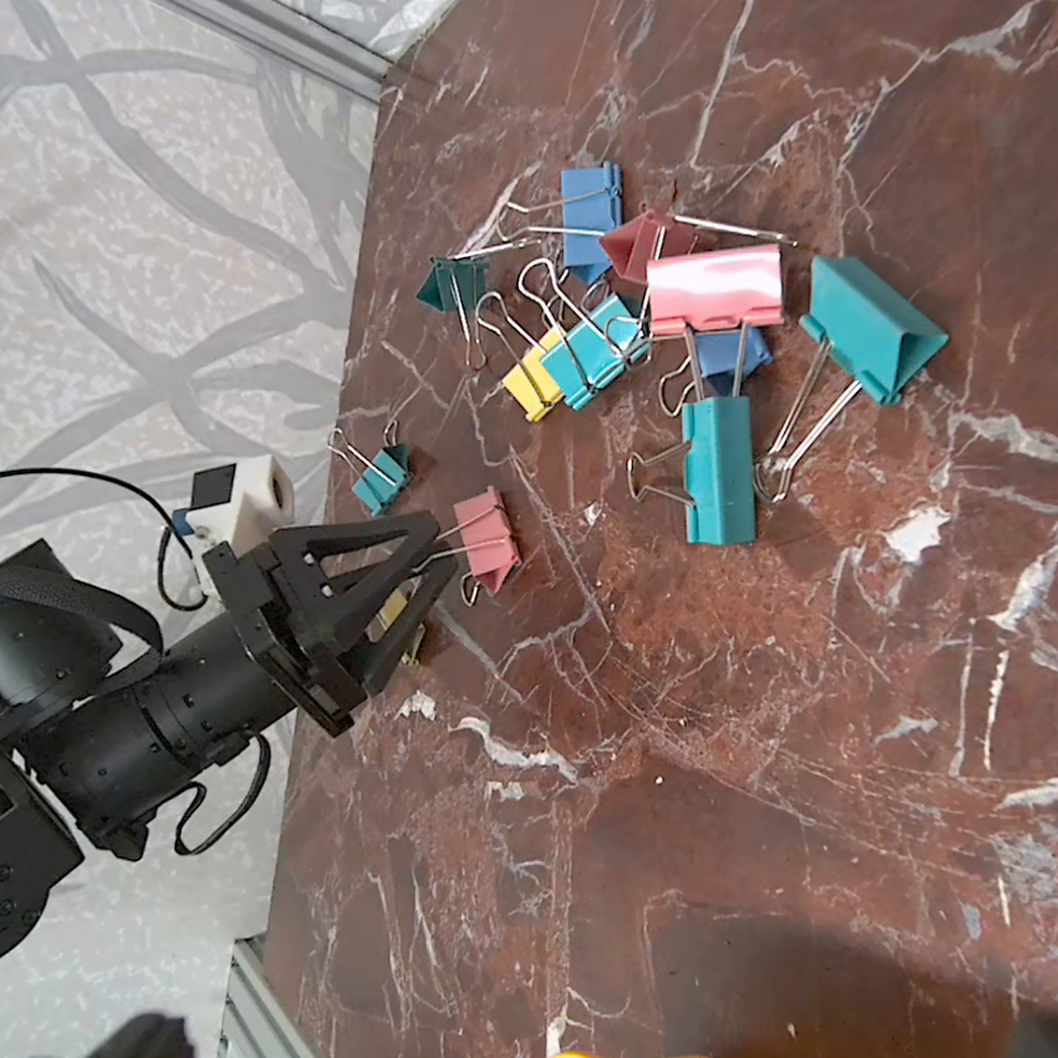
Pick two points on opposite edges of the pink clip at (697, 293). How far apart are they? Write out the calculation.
Actual size ≈ 5.0 cm
Edges: (648, 299), (781, 284)
Size in the image = √((781 - 648)² + (299 - 284)²) = 134 px
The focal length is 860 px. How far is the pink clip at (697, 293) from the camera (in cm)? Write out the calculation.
Distance = focal length · actual size / size in the image = 860 · 5.0 / 134 = 32.1 cm
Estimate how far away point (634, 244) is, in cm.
33.2
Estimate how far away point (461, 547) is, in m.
0.51
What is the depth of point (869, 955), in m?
0.27
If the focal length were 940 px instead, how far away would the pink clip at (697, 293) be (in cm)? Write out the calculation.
Distance = focal length · actual size / size in the image = 940 · 5.0 / 134 = 35.1 cm
